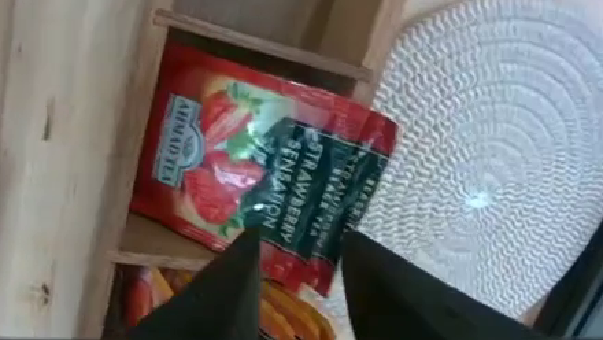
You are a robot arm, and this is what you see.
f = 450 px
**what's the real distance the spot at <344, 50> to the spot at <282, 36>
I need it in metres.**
About 0.029 m.

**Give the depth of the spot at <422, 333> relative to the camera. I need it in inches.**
About 2.6 in.

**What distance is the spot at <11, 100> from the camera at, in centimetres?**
About 15.6 cm.

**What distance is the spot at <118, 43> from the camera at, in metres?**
About 0.163 m.

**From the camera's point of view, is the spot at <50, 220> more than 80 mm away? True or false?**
True.

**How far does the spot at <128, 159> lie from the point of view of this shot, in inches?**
About 5.2 in.

